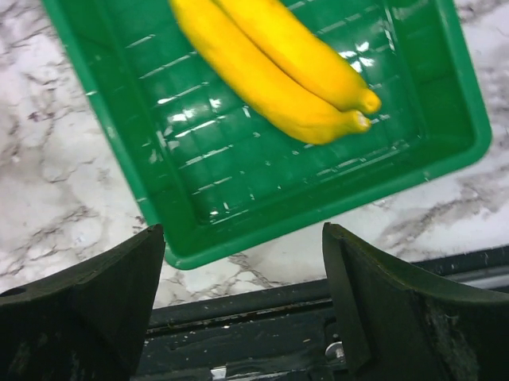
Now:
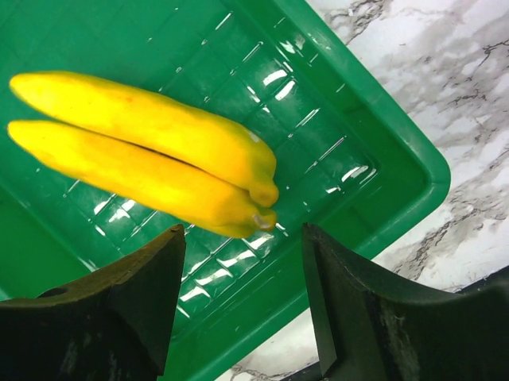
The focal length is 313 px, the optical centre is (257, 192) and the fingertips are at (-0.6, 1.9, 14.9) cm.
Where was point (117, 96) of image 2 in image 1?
out of view
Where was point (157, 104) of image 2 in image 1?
[289, 17]
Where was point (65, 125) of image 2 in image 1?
[212, 2]
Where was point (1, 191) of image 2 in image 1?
[110, 40]
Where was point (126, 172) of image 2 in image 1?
[244, 59]
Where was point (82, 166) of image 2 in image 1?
[212, 39]
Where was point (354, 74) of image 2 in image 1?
[457, 46]
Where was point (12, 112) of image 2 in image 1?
out of view
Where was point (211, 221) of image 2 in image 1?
[300, 122]
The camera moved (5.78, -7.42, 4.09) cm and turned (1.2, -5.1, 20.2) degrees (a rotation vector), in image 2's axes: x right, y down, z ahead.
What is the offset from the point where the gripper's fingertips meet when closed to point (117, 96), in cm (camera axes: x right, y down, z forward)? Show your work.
Match in image 1: out of view, so can't triangulate
Estimated depth ≈ 17.9 cm
Right of the camera = (x − centre x) × depth / focal length = (117 − 257) × 17.9 / 313 = -8.0 cm
Down from the camera = (y − centre y) × depth / focal length = (96 − 192) × 17.9 / 313 = -5.5 cm
Offset = (right, down, depth) − fingertips = (-8.0, -5.5, 17.9) − (-0.6, 1.9, 14.9) = (-7.4, -7.4, 3.0) cm
Between the fingers? no
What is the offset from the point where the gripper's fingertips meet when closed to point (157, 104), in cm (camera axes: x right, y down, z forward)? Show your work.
Match in image 1: (289, 17)
Lens distortion: small
Corrected for the turn = (289, 17) rotated by (-1.2, 5.1, -20.2) degrees = (255, 20)
Disparity in x = 255 − 157 = 98 px
Pixels from centre = 255 − 257 = -2 px
Depth = (focal length × move right − pixels from centre × move ahead) / disparity = (313 × 5.78 − (-2) × 4.09) / 98 = (1809.14 − (-8.18)) / 98 = 1817.32 / 98 = 18.5 cm
Right of the camera = (x − centre x) × depth / focal length = (157 − 257) × 18.5 / 313 = -5.9 cm
Down from the camera = (y − centre y) × depth / focal length = (104 − 192) × 18.5 / 313 = -5.2 cm
Offset = (right, down, depth) − fingertips = (-5.9, -5.2, 18.5) − (-0.6, 1.9, 14.9) = (-5.3, -7.1, 3.6) cm
Between the fingers? no
